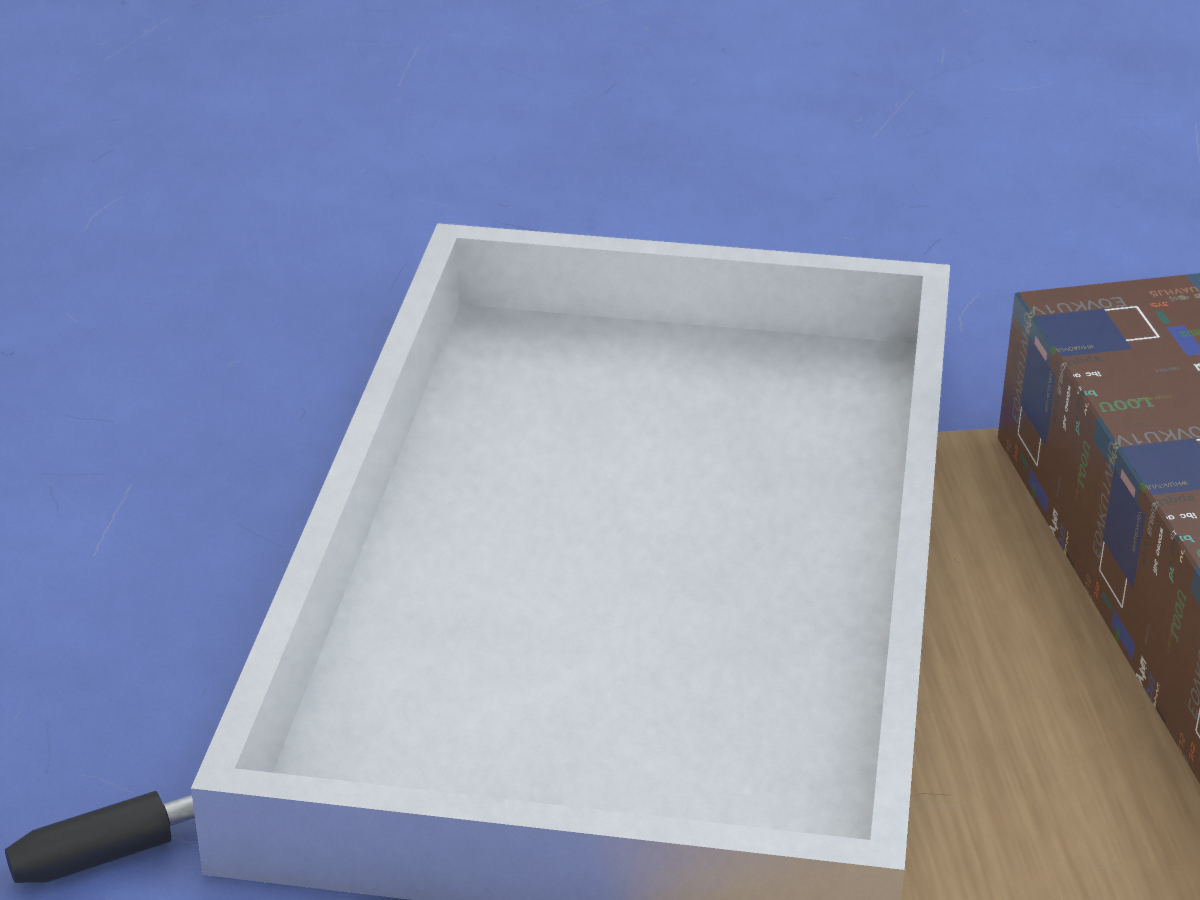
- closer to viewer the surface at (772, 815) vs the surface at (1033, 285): The surface at (772, 815).
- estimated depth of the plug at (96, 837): 21 inches.
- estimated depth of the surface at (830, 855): 20 inches.
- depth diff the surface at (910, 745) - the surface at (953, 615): -3 inches.
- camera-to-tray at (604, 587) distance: 24 inches.
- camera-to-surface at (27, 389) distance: 28 inches.
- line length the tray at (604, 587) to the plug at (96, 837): 6 inches.
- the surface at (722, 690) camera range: 23 inches.
